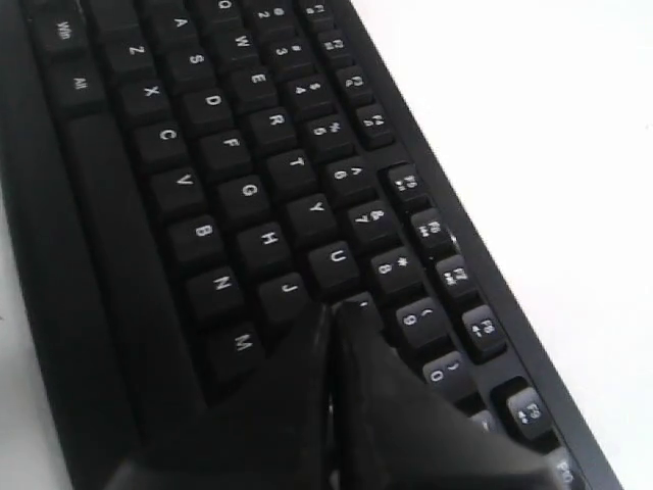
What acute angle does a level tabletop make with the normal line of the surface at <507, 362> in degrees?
88
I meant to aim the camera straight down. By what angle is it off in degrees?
25
